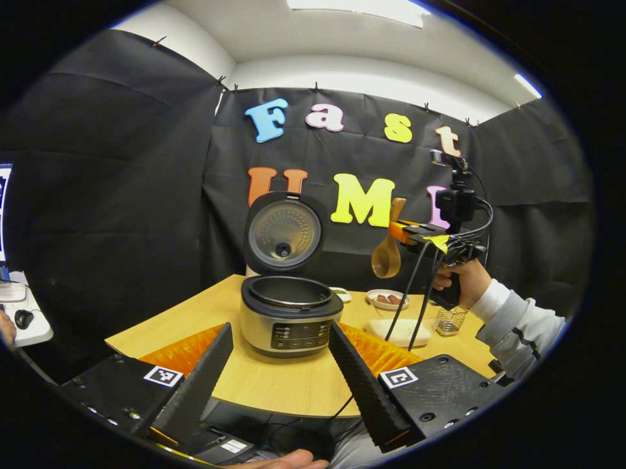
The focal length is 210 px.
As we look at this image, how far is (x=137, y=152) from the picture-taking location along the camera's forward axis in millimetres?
628

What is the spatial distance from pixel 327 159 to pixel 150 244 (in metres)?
1.090

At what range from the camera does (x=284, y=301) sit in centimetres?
41.9

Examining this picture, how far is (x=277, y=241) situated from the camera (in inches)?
23.39

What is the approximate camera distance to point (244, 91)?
3.522ft

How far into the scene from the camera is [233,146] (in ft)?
3.579

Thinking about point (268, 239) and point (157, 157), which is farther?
point (157, 157)

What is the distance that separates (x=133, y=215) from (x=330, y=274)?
1.073 meters

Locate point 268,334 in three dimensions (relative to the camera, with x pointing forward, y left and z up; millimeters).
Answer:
(384, 89, -240)

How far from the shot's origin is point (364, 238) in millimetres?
1134

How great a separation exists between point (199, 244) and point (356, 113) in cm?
134.7

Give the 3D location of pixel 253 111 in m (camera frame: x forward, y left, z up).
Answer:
(1.087, 0.356, 0.915)

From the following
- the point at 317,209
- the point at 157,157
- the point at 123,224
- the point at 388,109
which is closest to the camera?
the point at 317,209

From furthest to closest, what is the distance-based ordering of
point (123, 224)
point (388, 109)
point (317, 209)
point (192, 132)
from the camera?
point (388, 109) > point (192, 132) > point (123, 224) > point (317, 209)

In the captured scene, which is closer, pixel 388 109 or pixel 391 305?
pixel 391 305

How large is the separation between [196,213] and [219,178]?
0.266 metres

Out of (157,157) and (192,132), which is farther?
(192,132)

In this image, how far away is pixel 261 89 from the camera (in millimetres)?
1078

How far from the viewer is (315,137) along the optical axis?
112.3 centimetres

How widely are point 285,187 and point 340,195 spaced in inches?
12.00

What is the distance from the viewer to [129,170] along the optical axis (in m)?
0.616

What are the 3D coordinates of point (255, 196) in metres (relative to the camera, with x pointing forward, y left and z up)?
(1.115, 0.320, 0.244)

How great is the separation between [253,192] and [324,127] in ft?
2.061
